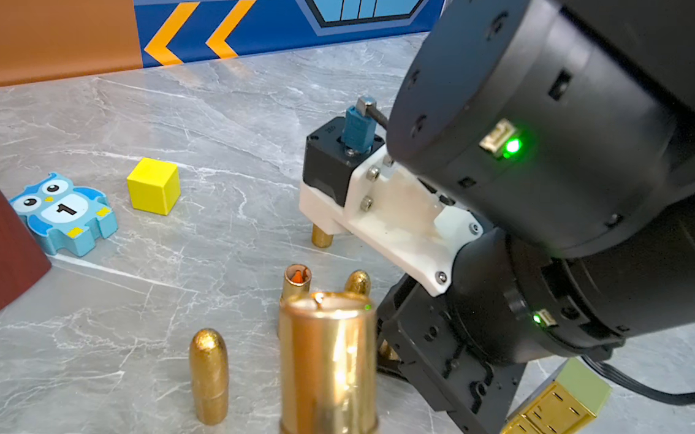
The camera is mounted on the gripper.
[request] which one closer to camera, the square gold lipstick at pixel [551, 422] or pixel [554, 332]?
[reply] Pixel [554, 332].
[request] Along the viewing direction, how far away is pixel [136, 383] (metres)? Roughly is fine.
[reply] About 0.23 metres.
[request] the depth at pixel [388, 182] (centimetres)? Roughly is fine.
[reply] About 20 centimetres.
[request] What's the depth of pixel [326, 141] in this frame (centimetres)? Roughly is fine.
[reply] About 20 centimetres.
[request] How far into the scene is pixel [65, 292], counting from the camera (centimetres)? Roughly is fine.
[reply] About 27 centimetres.
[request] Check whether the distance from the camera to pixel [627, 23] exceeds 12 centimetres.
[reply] No.
